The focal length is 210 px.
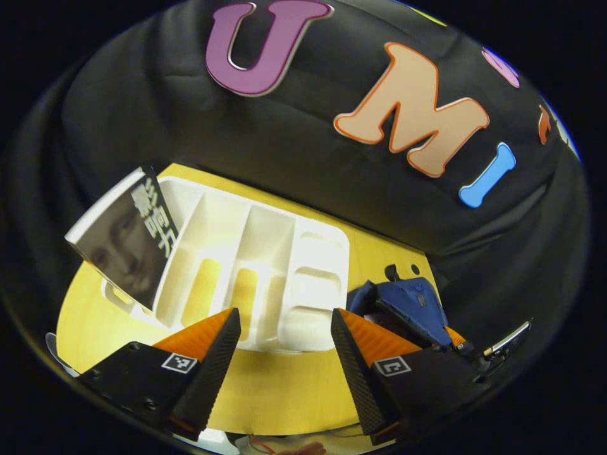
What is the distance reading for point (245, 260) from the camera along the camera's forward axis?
447 mm

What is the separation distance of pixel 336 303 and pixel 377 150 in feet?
1.230

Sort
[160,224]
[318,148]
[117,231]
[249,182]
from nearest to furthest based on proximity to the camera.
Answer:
1. [117,231]
2. [160,224]
3. [318,148]
4. [249,182]

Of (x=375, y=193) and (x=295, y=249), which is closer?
(x=295, y=249)

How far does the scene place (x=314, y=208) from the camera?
657 mm

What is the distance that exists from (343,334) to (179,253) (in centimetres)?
25.8

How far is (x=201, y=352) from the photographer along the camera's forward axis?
0.240ft

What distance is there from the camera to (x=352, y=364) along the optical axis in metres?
0.079

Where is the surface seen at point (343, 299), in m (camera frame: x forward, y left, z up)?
(0.296, -0.063, -0.127)

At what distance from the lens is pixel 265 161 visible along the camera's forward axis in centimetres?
48.4

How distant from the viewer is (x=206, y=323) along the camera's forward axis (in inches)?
4.20

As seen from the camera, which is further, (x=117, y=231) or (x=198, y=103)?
(x=198, y=103)

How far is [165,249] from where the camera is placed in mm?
282

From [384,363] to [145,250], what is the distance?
315 mm

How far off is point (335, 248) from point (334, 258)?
0.072 ft

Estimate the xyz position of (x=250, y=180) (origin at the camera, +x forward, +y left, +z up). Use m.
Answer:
(0.554, 0.152, 0.155)

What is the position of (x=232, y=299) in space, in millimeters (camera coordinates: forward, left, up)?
(393, 151, -178)

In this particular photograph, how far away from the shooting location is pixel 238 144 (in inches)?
17.24

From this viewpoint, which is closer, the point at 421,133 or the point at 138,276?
the point at 138,276

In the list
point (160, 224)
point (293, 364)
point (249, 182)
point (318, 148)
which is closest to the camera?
point (160, 224)

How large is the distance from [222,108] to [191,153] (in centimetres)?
19.5

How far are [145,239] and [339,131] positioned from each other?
0.426m

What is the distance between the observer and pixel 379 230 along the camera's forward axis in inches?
27.60
